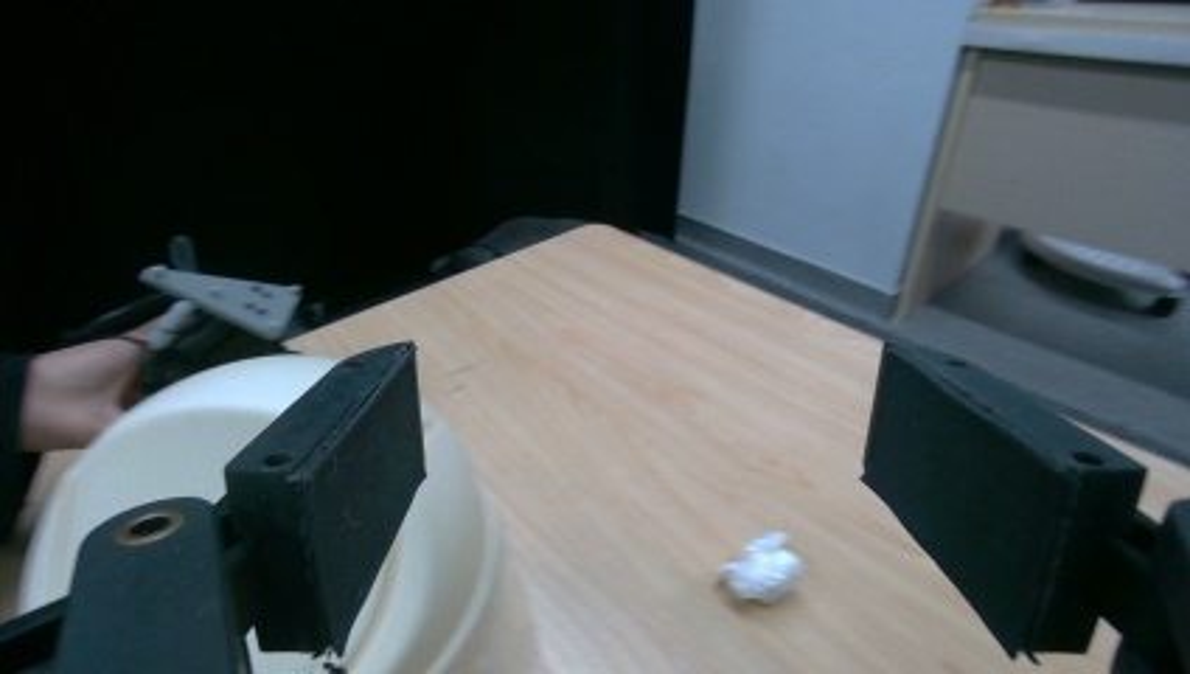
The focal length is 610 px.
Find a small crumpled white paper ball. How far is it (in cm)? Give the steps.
Location: (761, 565)
Edges: (738, 597), (788, 547)
Span in pixels = √((788 - 738)² + (597 - 547)²) = 71 px
Real span ≈ 3.7 cm
Depth = focal length · real span / span in pixels = 610 · 3.7 / 71 = 31.8 cm
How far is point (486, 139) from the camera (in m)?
1.448
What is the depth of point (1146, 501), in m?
0.373
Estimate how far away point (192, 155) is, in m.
1.039
